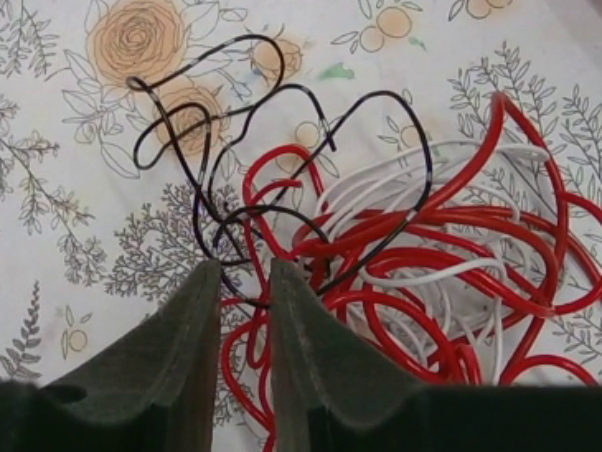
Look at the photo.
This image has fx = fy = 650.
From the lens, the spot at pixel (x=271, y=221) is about 22.7 cm away.
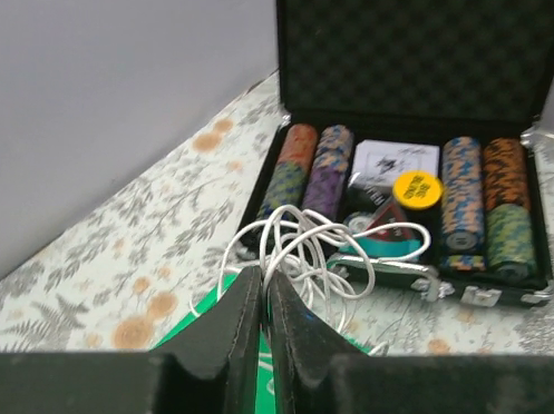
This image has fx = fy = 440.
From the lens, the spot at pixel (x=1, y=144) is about 43.6 cm away.
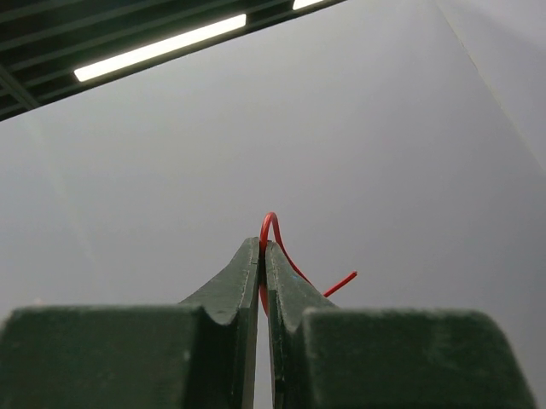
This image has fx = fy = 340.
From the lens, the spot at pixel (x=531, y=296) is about 60.3 cm away.
